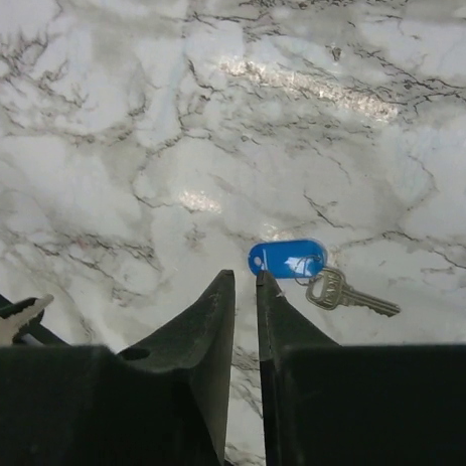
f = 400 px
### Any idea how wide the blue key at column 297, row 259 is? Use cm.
2.1 centimeters.

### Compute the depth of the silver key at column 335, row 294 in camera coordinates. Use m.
0.229 meters.

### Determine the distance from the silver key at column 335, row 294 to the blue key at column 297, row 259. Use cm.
3.1 centimeters.

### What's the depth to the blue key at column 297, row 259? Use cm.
22.4 centimeters.

